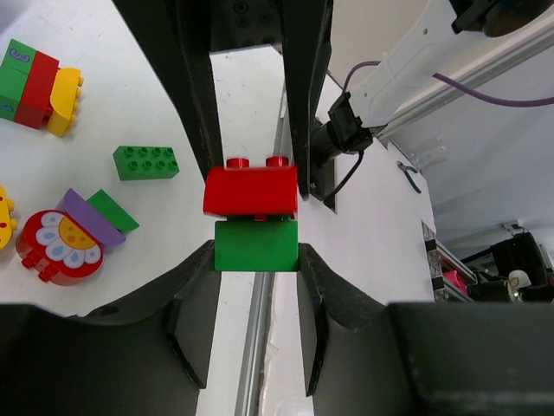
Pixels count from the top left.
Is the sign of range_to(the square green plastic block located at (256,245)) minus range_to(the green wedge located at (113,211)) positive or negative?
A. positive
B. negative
B
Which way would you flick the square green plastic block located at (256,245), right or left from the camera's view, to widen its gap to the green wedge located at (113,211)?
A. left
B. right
B
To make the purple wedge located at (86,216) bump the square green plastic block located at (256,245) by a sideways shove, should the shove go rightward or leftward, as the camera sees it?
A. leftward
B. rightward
B
